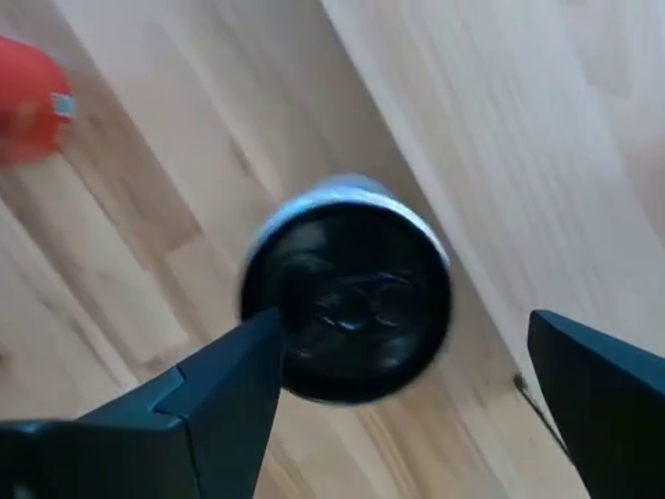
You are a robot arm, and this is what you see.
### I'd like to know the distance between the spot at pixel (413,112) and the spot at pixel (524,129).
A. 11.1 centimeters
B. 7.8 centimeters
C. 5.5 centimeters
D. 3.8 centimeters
C. 5.5 centimeters

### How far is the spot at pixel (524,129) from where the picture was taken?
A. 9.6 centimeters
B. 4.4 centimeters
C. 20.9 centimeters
C. 20.9 centimeters

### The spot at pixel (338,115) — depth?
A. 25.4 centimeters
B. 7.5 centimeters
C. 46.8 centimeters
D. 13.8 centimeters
A. 25.4 centimeters

